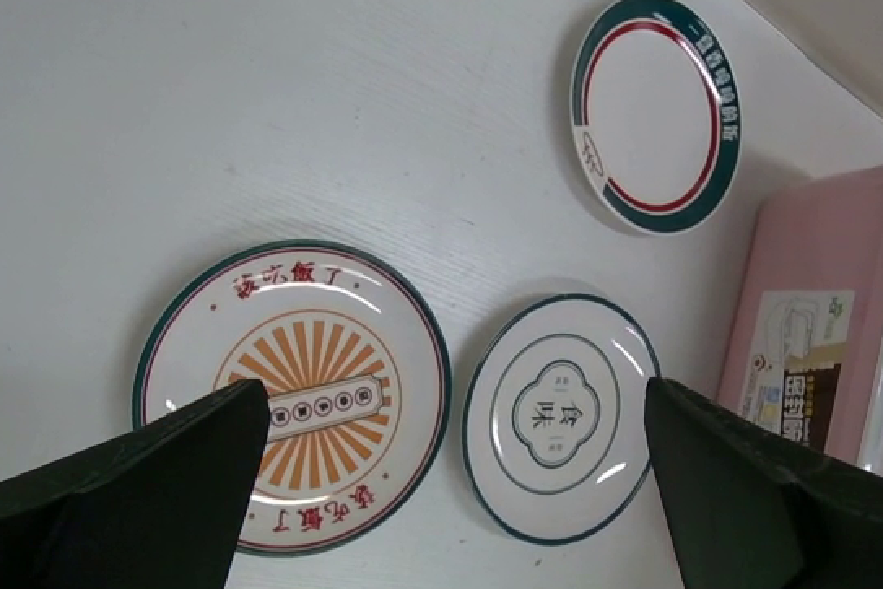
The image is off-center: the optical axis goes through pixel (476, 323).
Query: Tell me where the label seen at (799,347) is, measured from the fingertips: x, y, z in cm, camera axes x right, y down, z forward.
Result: (25.2, 0.2, 33.3)
